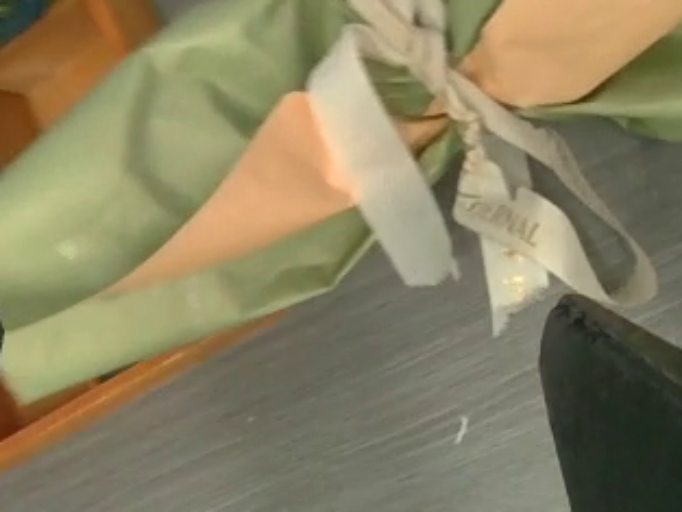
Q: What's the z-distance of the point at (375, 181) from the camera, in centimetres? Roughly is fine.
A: Its depth is about 33cm.
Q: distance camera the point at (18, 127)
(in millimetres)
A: It's about 457mm away.
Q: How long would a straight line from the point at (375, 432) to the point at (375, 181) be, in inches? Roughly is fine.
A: Around 6in, point to point.
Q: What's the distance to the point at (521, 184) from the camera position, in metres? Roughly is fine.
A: I'd say 0.36m.
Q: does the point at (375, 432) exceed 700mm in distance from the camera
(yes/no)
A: no
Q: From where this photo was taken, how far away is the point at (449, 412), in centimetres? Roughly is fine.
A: About 42cm from the camera.
